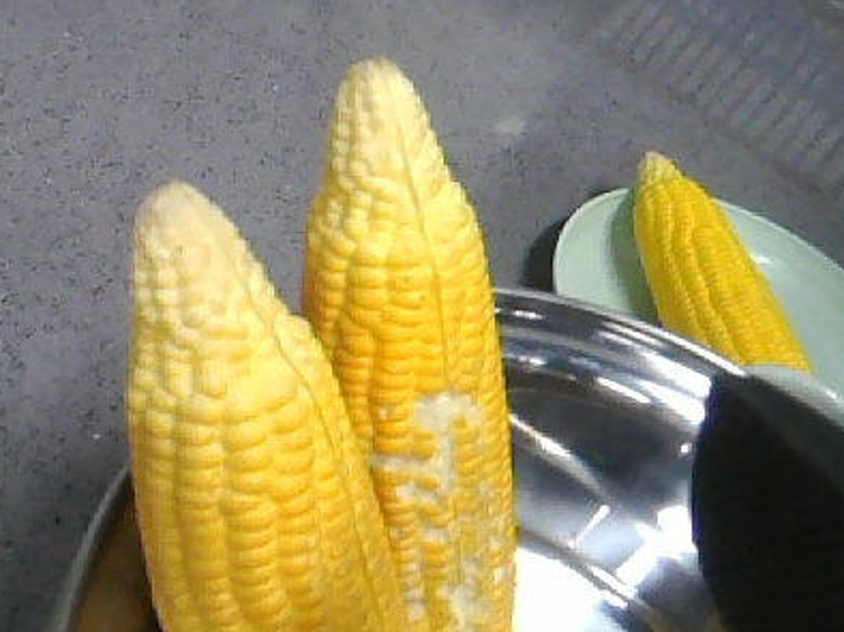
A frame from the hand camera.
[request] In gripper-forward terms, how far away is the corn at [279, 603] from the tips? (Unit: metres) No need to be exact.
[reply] 0.05 m.
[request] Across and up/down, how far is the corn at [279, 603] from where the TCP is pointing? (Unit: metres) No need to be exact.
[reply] Left 0.01 m and down 0.07 m.
